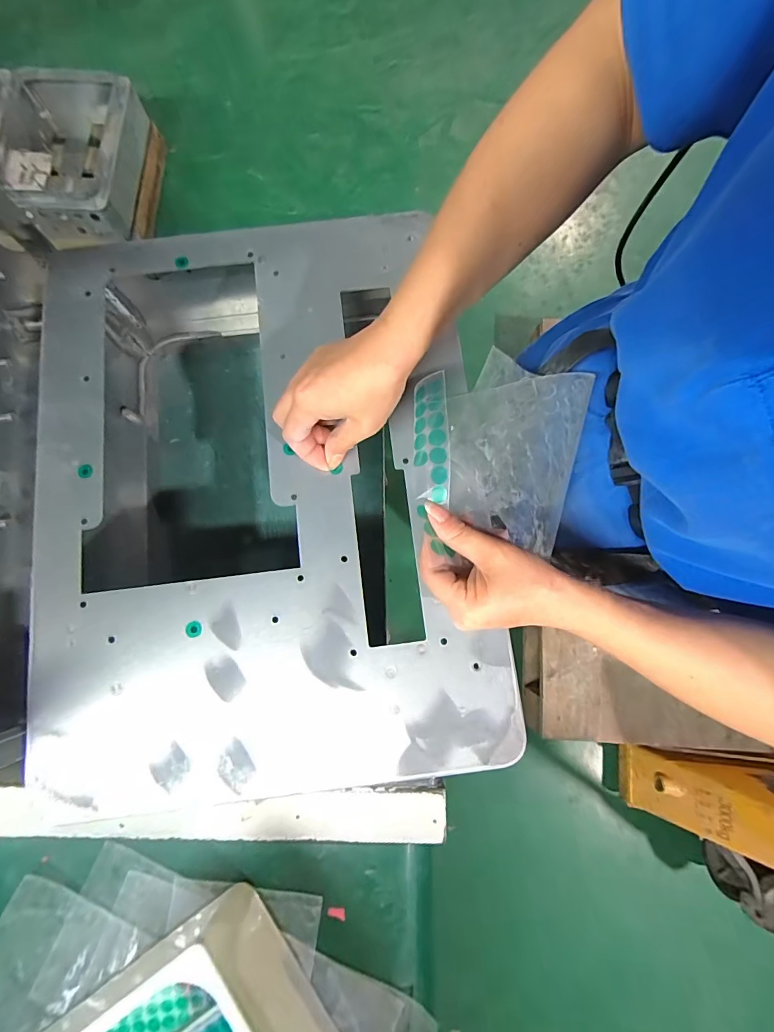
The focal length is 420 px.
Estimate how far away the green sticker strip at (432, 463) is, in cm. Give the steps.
Edge pixels: (431, 373), (436, 553)
Physical span ≈ 12.3 cm
Apparent span = √((436 - 431)² + (553 - 373)²) = 180 px
Depth = focal length × physical span / apparent span = 420 × 12.3 / 180 = 28.7 cm
